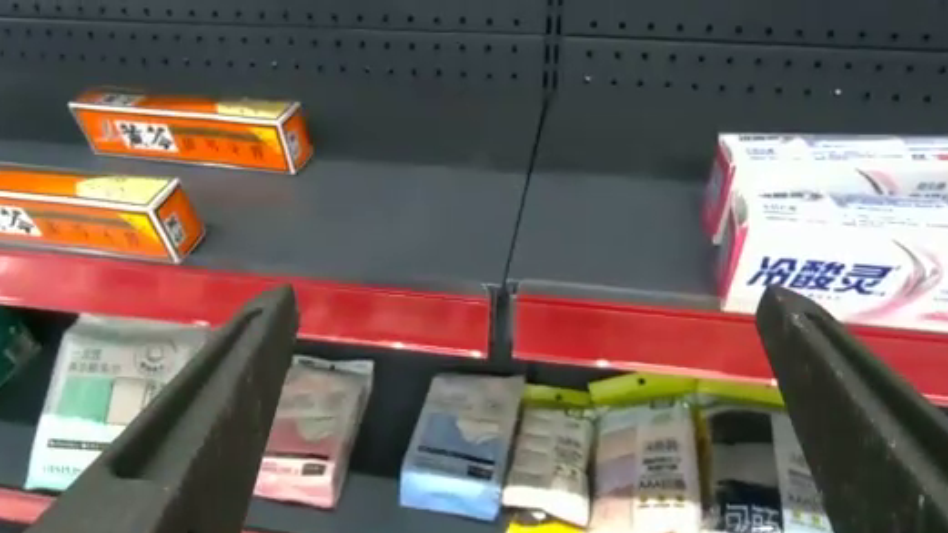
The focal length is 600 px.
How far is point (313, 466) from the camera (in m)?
0.714
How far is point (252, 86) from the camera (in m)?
0.605
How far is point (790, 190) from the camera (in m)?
0.337
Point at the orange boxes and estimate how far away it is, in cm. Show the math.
Location: (53, 206)
Edge pixels: (48, 243), (57, 172)
Size in pixels = √((57 − 48)² + (243 − 172)²) = 72 px
Actual size ≈ 4.9 cm
Distance = focal length × actual size / size in pixels = 600 × 4.9 / 72 = 40.8 cm
